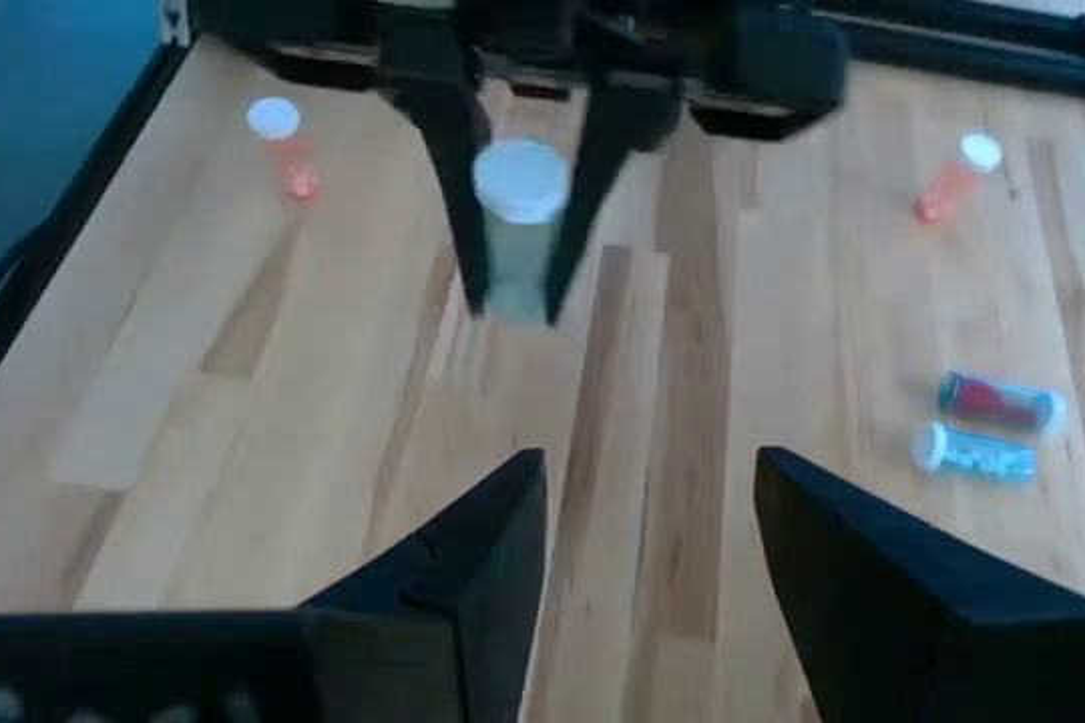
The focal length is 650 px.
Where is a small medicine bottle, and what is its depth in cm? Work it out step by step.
Pixel: (272, 113)
Edges: (263, 99), (316, 194)
Size in pixels = √((316 - 263)² + (194 - 99)²) = 109 px
True size ≈ 6.3 cm
Distance from the camera = focal length · true size / size in pixels = 650 · 6.3 / 109 = 37.6 cm
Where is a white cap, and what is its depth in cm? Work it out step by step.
Pixel: (521, 169)
Edges: (473, 181), (569, 181)
Size in pixels = 569 - 473 = 96 px
True size ≈ 2.7 cm
Distance from the camera = focal length · true size / size in pixels = 650 · 2.7 / 96 = 18.3 cm
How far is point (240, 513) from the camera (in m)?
0.330
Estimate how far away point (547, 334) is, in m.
0.391
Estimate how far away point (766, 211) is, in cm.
44.9
